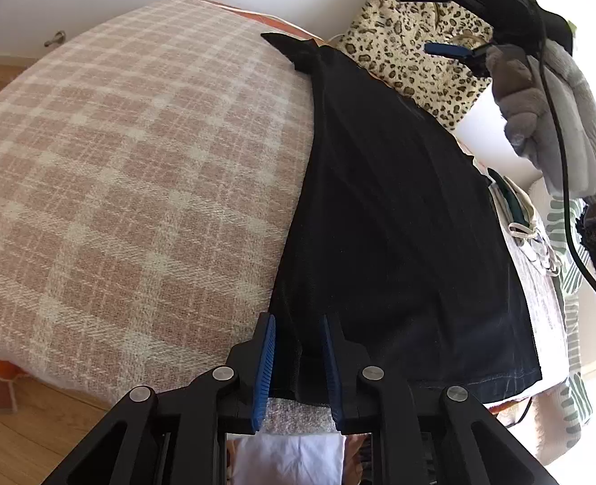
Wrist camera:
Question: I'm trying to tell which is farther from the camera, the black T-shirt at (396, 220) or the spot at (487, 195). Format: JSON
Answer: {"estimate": "spot at (487, 195)"}

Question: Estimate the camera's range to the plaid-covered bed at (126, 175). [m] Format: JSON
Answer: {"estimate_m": 0.128}

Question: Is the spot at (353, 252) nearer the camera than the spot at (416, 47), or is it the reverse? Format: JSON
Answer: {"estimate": "spot at (353, 252)"}

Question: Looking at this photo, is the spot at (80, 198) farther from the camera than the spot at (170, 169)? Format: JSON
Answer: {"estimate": false}

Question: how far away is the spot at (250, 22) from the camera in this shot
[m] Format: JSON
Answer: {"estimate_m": 0.357}

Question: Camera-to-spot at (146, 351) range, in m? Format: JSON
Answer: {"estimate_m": 0.095}

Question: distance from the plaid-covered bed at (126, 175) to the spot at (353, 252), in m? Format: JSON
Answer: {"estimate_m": 0.144}

